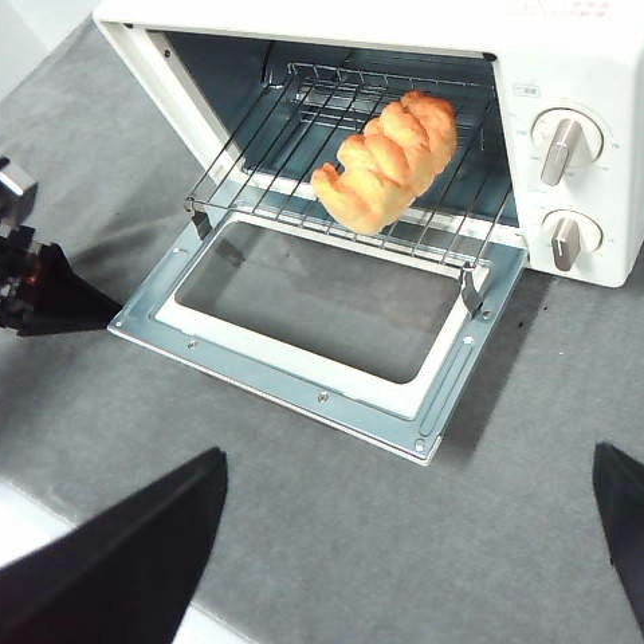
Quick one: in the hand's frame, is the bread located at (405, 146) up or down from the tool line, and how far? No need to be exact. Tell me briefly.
Move the gripper 4cm up.
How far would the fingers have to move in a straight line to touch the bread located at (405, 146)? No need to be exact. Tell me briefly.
Around 30cm to the bread located at (405, 146).
